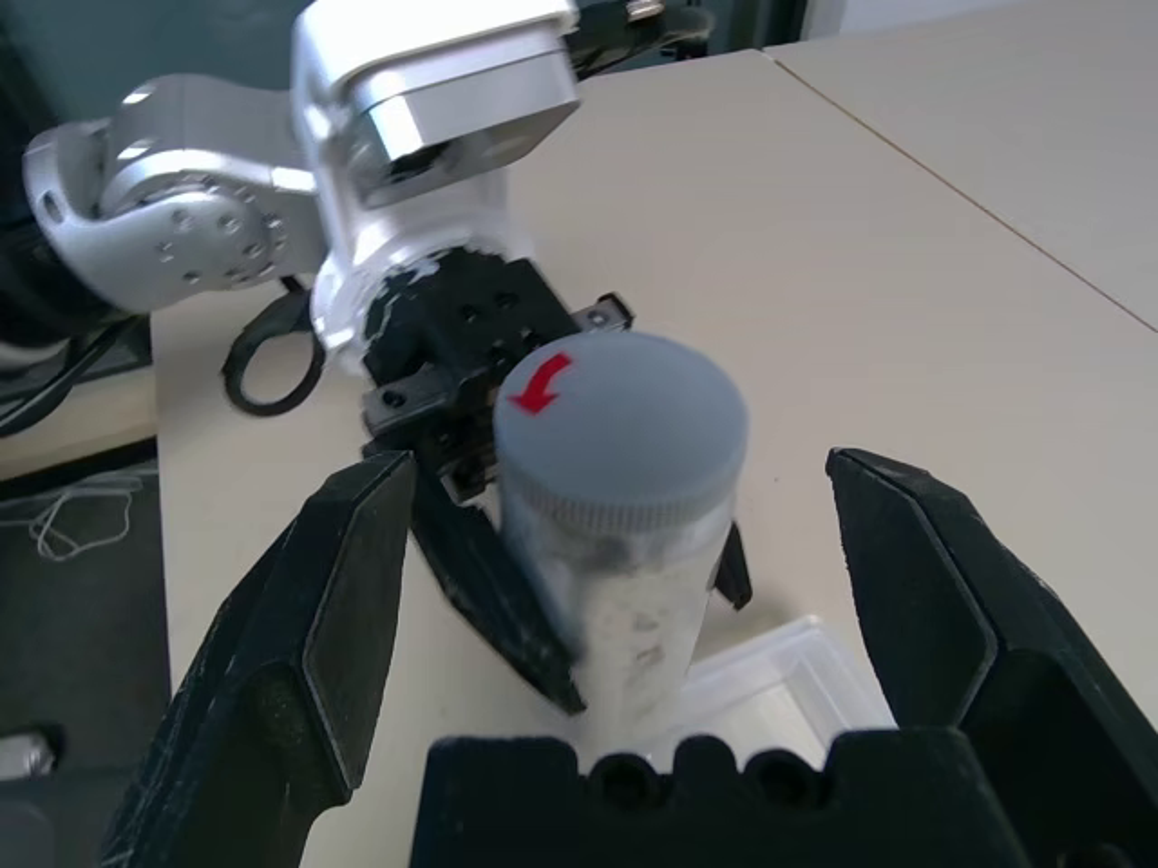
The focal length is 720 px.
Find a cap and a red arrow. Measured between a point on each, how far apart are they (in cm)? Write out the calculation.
Cap: pixel (621, 425), depth ~ 14.4 cm
Red arrow: pixel (536, 398), depth ~ 15.0 cm
Difference across the image ~ 1.8 cm
Depth difference = 15.0 - 14.4 = 0.6 cm
Distance = sqrt(difference across the image**2 + depth difference**2) = sqrt(1.8**2 + 0.6**2) = 1.9 cm
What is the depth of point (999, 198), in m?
0.593
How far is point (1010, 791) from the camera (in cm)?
7.8
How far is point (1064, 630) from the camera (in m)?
0.077
